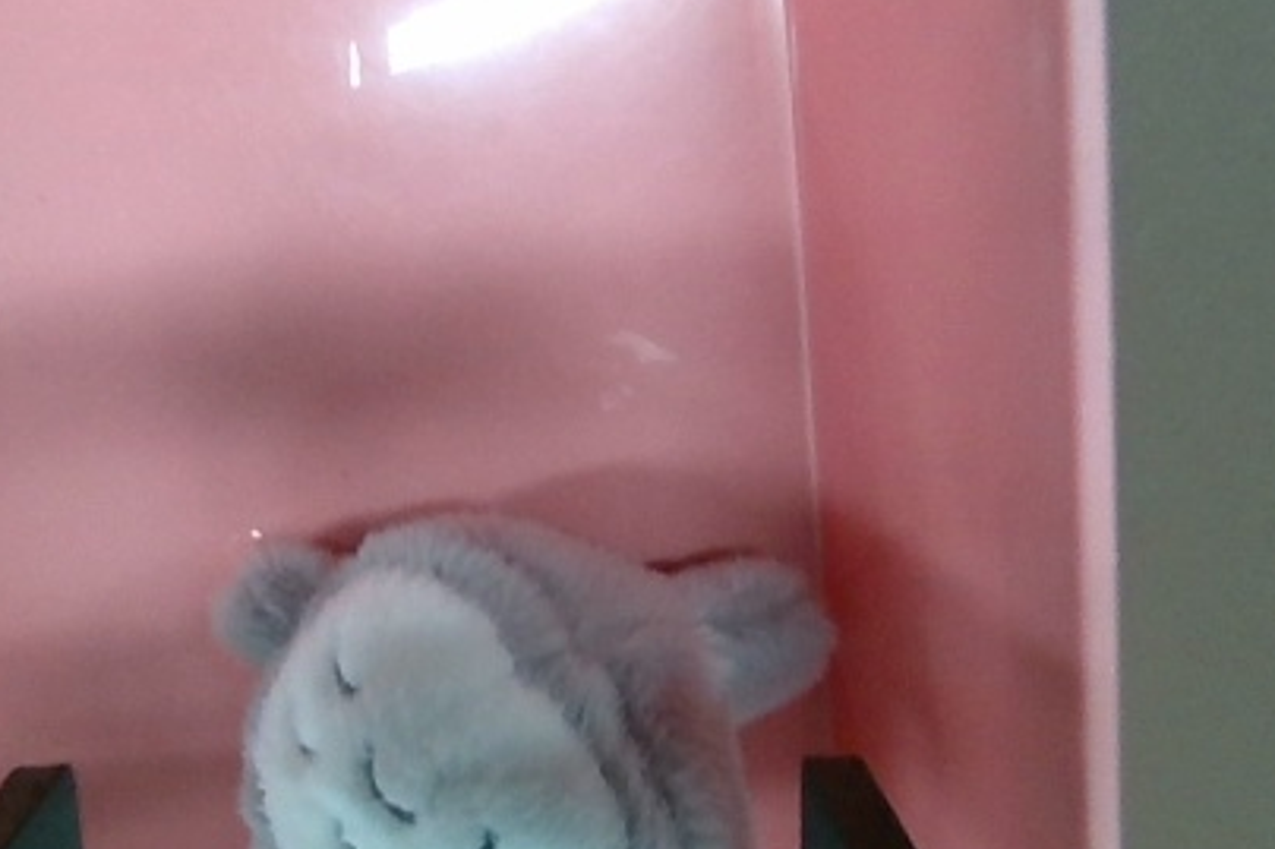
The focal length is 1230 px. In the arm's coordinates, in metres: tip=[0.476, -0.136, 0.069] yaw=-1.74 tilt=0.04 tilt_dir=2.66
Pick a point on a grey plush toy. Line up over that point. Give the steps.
Grey plush toy: at (497, 790)
Going straight down, the gripper lands at: (444, 759)
Offset right in the picture ~ 0.008 m
Offset up in the picture ~ -0.003 m
Picture right, in the arm's axes = (cos(yaw), sin(yaw)) = (cos(-1.74), sin(-1.74)) = (-0.168, -0.986)
Picture up, in the arm's axes = (-sin(yaw), cos(yaw)) = (0.986, -0.168)
Move = offset right * picture right + offset up * picture up = 0.008 * (-0.168, -0.986) + (-0.003) * (0.986, -0.168) = (-0.004, -0.007) m
New position = tip + move = (0.476, -0.136) + (-0.004, -0.007) = (0.472, -0.143) m
Length of the move = sqrt((-0.004)**2 + (-0.007)**2) = 0.008 m
Lined up already (within 0.02 m)? 0.008 < 0.02, so yes
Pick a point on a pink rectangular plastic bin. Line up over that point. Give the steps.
Pink rectangular plastic bin: at (159, 74)
Going straight down, the gripper lands at: (444, 759)
Offset right in the picture ~ -0.053 m
Offset up in the picture ~ 0.098 m
Picture right, in the arm's axes = (cos(yaw), sin(yaw)) = (cos(-1.74), sin(-1.74)) = (-0.168, -0.986)
Picture up, in the arm's axes = (-sin(yaw), cos(yaw)) = (0.986, -0.168)
Move = offset right * picture right + offset up * picture up = -0.053 * (-0.168, -0.986) + 0.098 * (0.986, -0.168) = (0.106, 0.036) m
New position = tip + move = (0.476, -0.136) + (0.106, 0.036) = (0.582, -0.100) m
Length of the move = sqrt(0.106**2 + 0.036**2) = 0.112 m
Lined up already (within 0.02 m)? 0.112 >= 0.02, so no
